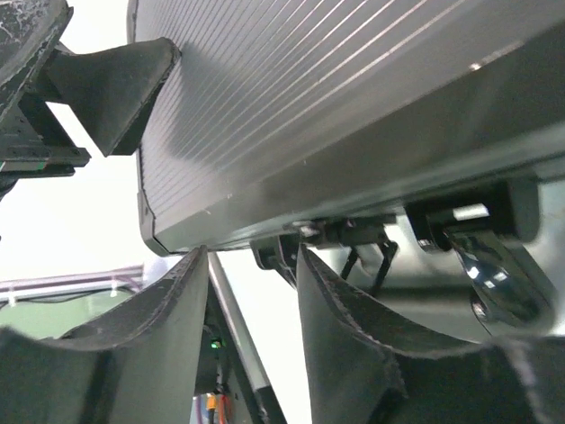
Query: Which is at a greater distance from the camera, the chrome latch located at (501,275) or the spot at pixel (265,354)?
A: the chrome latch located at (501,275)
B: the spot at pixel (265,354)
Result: B
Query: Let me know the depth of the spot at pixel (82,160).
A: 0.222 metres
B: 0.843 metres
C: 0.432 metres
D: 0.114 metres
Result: A
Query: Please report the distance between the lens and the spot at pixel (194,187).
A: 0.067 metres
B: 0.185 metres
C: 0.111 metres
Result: B
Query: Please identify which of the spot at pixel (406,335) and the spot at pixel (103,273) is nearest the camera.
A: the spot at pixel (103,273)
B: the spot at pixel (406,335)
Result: B
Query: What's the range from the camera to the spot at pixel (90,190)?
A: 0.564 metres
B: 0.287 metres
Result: A
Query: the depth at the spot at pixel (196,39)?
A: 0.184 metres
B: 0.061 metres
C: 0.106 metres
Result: A
